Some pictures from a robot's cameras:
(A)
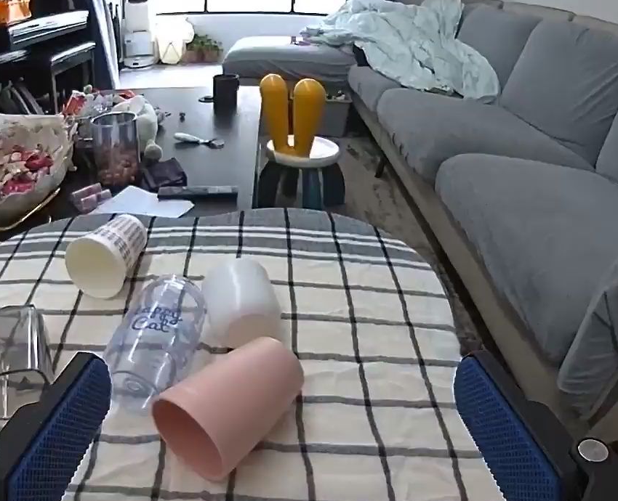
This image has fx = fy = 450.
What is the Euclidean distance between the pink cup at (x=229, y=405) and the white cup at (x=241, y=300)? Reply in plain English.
Estimated: 12.7 centimetres.
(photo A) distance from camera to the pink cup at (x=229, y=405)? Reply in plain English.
The depth is 29.5 centimetres.
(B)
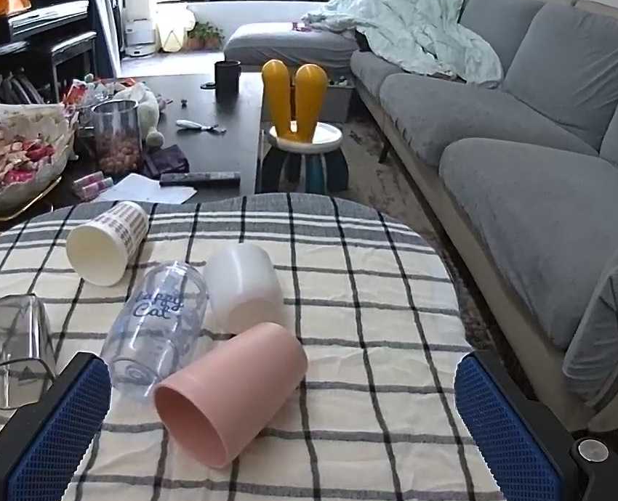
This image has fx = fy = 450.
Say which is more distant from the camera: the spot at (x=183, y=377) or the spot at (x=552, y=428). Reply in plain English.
the spot at (x=183, y=377)
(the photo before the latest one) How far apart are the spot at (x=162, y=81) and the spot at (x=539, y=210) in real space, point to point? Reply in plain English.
Around 360.4 centimetres.
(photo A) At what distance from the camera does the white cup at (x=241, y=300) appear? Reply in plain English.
40.5 centimetres or so.
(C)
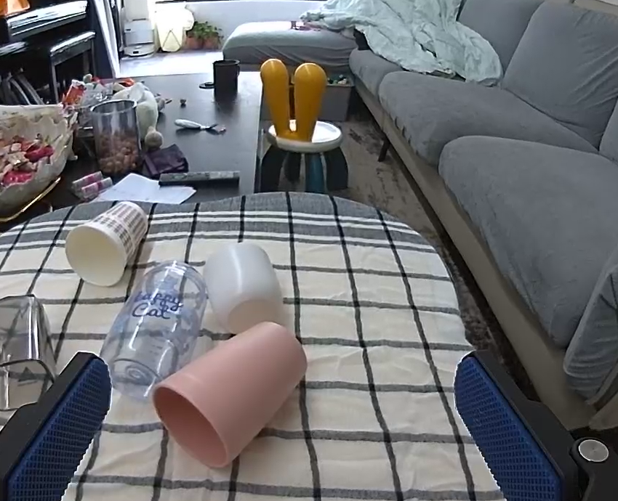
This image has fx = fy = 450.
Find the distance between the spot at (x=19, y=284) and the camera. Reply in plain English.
I'd estimate 45.1 centimetres.
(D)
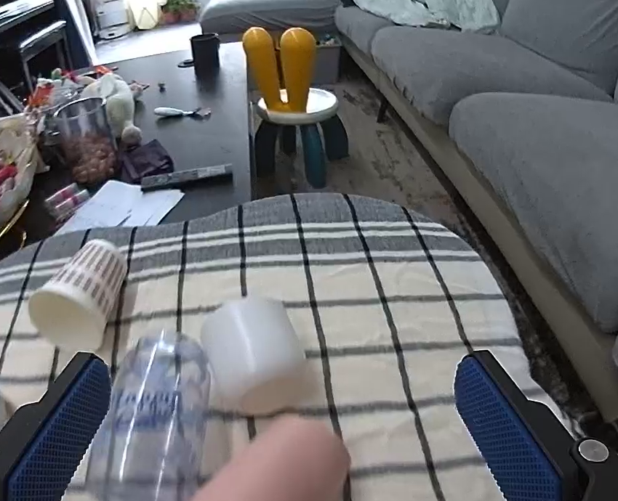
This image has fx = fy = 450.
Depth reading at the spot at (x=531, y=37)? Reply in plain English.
Approximately 143.6 centimetres.
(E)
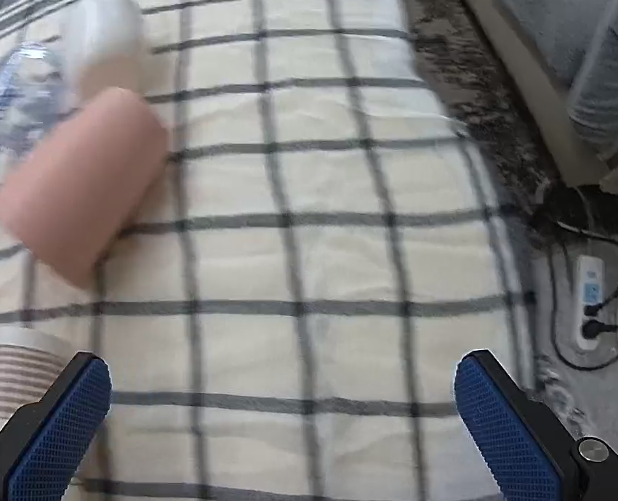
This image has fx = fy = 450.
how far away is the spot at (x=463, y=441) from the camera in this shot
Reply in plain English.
Its depth is about 21.2 centimetres.
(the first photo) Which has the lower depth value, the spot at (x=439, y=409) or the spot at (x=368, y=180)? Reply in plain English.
The spot at (x=439, y=409) is closest.
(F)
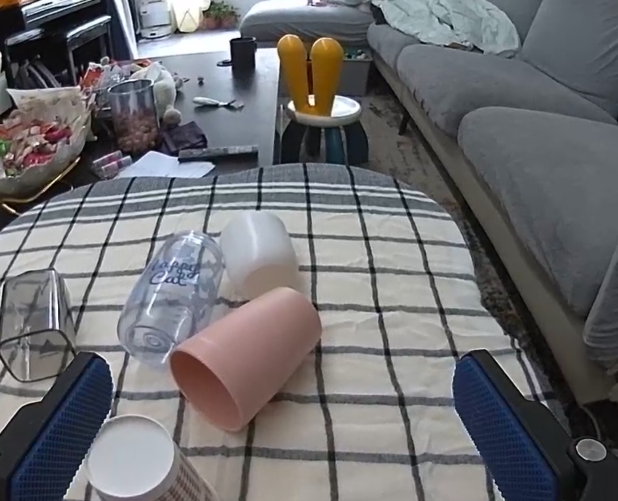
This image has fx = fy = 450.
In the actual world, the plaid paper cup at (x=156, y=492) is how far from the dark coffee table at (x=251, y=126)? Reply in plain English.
approx 92.0 centimetres
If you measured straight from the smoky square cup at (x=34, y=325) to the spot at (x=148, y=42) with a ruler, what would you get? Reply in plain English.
Close to 450.5 centimetres.
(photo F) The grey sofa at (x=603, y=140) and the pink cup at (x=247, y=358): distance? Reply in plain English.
My estimate is 112.9 centimetres.
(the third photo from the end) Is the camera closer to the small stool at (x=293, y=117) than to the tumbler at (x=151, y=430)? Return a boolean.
False
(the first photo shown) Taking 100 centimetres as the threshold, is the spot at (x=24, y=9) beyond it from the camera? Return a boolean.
True
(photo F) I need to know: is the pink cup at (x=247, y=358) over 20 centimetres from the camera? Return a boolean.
True
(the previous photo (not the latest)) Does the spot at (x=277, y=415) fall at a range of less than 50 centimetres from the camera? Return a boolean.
True
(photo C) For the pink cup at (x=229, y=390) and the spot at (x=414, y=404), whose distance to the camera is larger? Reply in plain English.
The spot at (x=414, y=404) is further away.
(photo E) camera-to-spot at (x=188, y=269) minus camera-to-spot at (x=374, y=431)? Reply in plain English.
I'd say 3.8 centimetres.
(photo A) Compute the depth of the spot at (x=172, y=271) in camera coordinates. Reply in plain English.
It's about 51.9 centimetres away.
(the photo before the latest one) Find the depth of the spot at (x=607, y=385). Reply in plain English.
Approximately 66.3 centimetres.
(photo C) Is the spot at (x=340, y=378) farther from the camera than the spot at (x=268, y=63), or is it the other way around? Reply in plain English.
That's the spot at (x=268, y=63).
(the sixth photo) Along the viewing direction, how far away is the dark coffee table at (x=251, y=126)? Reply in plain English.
It's roughly 101.4 centimetres from the lens.
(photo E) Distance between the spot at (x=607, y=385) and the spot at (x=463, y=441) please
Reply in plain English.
Just about 66.6 centimetres.
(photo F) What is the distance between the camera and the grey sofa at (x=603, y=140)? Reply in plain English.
It's 98.0 centimetres away.
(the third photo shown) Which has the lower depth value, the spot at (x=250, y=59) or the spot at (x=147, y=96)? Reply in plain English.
That would be the spot at (x=147, y=96).
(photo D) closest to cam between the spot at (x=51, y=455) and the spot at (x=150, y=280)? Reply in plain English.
That would be the spot at (x=51, y=455).
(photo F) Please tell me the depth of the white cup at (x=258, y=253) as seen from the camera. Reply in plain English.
40.8 centimetres or so.
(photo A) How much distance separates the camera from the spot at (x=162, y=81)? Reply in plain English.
366.2 centimetres.
